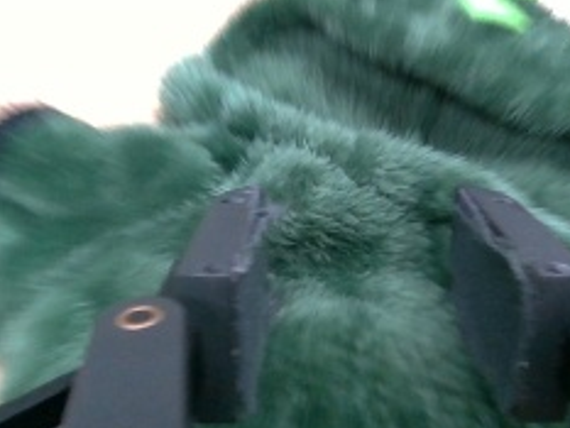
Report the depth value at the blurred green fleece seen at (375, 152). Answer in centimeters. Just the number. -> 10.3
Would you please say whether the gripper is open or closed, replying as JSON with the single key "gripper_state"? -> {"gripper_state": "open"}
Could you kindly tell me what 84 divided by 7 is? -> Twelve
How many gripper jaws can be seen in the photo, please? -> Two gripper jaws can be seen.
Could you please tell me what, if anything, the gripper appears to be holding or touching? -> The gripper's jaws appear to be at or against a fuzzy green fabric, but nothing is clearly clamped between them.
